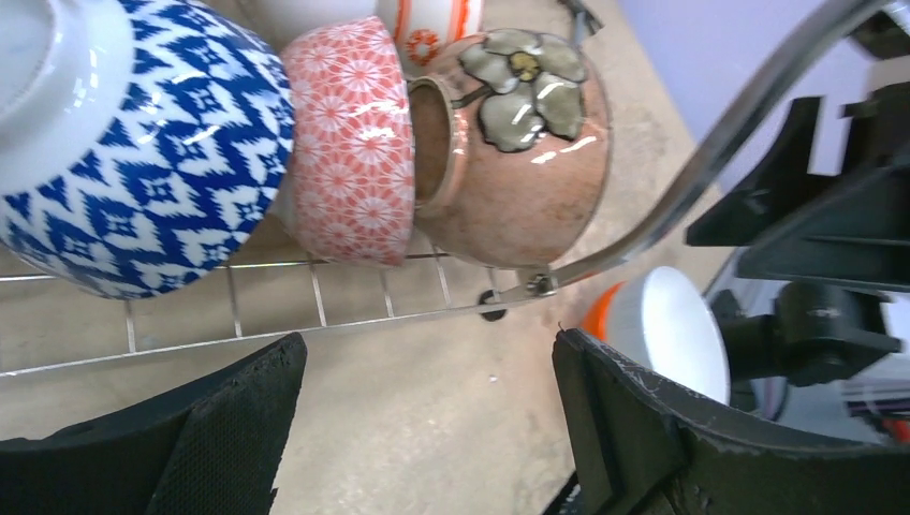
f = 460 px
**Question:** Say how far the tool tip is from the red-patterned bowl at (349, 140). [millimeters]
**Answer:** 77 millimeters

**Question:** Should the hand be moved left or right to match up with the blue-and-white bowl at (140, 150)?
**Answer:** Left

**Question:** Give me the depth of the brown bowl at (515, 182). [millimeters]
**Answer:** 199 millimeters

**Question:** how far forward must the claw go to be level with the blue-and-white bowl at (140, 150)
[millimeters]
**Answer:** 28 millimeters

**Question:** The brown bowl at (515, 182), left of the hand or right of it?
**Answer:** Right

